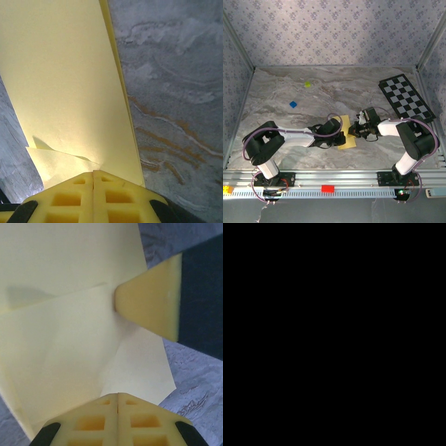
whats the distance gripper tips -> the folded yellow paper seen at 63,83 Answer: about 51 millimeters
